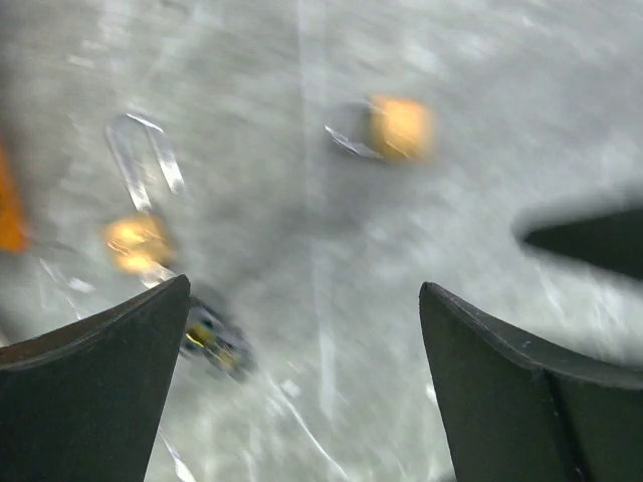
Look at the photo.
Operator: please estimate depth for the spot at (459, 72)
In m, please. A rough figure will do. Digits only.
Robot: 0.26
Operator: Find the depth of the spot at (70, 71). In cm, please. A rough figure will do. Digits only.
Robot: 21
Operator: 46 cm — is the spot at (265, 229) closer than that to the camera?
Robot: Yes.
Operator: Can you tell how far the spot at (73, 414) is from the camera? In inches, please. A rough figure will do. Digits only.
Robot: 3
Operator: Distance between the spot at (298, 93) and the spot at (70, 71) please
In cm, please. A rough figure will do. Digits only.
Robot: 12
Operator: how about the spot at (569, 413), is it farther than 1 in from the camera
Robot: Yes.
